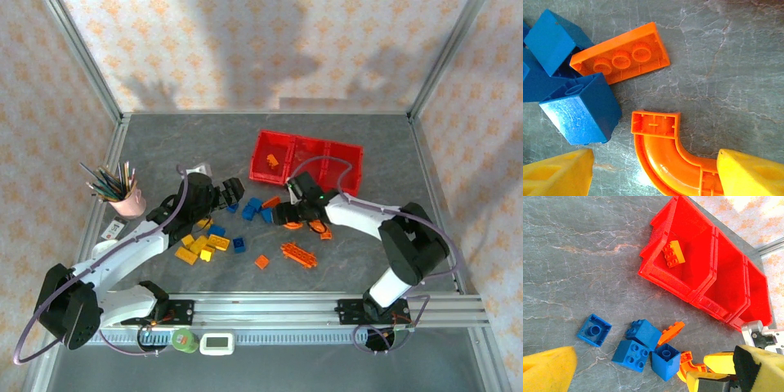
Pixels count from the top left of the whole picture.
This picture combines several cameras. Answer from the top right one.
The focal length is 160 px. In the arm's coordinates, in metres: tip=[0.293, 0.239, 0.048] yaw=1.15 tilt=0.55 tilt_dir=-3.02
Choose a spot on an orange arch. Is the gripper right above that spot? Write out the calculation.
Orange arch: at (660, 157)
Going straight down, the gripper lands at: (663, 147)
Gap right in the image ≈ -0.003 m
Gap up in the image ≈ -0.007 m
Image right, in the arm's axes = (cos(yaw), sin(yaw)) = (cos(1.15), sin(1.15)) = (0.408, 0.913)
Image up, in the arm's axes = (-sin(yaw), cos(yaw)) = (-0.913, 0.408)
Move = gap right × image right + gap up × image up = -0.003 × (0.408, 0.913) + (-0.007) × (-0.913, 0.408) = (0.005, -0.006) m
New position = tip + move = (0.293, 0.239) + (0.005, -0.006) = (0.298, 0.233) m
Length of the move = √(0.005² + (-0.006)²) = 0.008 m
Lined up (within 0.02 m)? 0.008 < 0.02, so yes
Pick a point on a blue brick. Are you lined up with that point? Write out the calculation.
Blue brick: at (580, 108)
Going straight down, the gripper lands at: (663, 147)
Gap right in the image ≈ -0.043 m
Gap up in the image ≈ 0.029 m
Image right, in the arm's axes = (cos(yaw), sin(yaw)) = (cos(1.15), sin(1.15)) = (0.408, 0.913)
Image up, in the arm's axes = (-sin(yaw), cos(yaw)) = (-0.913, 0.408)
Move = gap right × image right + gap up × image up = -0.043 × (0.408, 0.913) + 0.029 × (-0.913, 0.408) = (-0.044, -0.027) m
New position = tip + move = (0.293, 0.239) + (-0.044, -0.027) = (0.249, 0.212) m
Length of the move = √((-0.044)² + (-0.027)²) = 0.052 m
Lined up (within 0.02 m)? 0.052 ≥ 0.02, so no
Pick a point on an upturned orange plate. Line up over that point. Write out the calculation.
Upturned orange plate: at (621, 55)
Going straight down, the gripper lands at: (663, 147)
Gap right in the image ≈ -0.025 m
Gap up in the image ≈ 0.063 m
Image right, in the arm's axes = (cos(yaw), sin(yaw)) = (cos(1.15), sin(1.15)) = (0.408, 0.913)
Image up, in the arm's axes = (-sin(yaw), cos(yaw)) = (-0.913, 0.408)
Move = gap right × image right + gap up × image up = -0.025 × (0.408, 0.913) + 0.063 × (-0.913, 0.408) = (-0.068, 0.003) m
New position = tip + move = (0.293, 0.239) + (-0.068, 0.003) = (0.225, 0.242) m
Length of the move = √((-0.068)² + 0.003²) = 0.068 m
Lined up before the move (within 0.02 m)? 0.068 ≥ 0.02, so no
